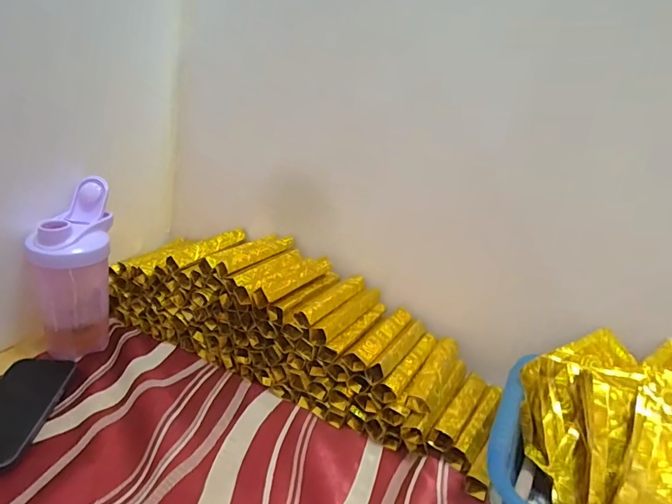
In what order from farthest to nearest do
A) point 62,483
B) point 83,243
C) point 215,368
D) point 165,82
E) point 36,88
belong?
point 165,82 > point 215,368 > point 83,243 > point 36,88 > point 62,483

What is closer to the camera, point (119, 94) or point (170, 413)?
point (170, 413)

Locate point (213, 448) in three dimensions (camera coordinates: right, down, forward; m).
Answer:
(-0.122, 0.195, 0.419)

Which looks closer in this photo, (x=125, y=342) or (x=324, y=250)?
(x=125, y=342)

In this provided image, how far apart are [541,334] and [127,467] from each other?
50.8 cm

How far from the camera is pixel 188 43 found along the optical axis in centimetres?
59.4

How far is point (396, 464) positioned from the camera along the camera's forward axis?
43.6 cm

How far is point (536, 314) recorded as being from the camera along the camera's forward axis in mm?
589

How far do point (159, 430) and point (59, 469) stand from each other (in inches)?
3.52

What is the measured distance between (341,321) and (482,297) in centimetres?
22.8

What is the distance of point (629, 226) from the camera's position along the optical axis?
1.773ft

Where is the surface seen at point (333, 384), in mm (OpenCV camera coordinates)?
(-4, 143, 471)

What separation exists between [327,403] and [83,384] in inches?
10.86

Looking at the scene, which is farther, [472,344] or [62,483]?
[472,344]

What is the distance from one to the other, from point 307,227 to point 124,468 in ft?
1.245

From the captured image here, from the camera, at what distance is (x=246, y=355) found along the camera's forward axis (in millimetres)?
514

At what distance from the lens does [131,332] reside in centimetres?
56.2

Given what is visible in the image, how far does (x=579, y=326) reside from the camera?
57.4 centimetres

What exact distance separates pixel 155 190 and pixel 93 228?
172 millimetres

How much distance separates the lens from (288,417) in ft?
1.551

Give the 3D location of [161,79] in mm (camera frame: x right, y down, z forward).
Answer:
(-242, -238, 578)

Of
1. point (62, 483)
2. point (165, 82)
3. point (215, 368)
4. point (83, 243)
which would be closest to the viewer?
point (62, 483)

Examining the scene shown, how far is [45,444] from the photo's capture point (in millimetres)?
389
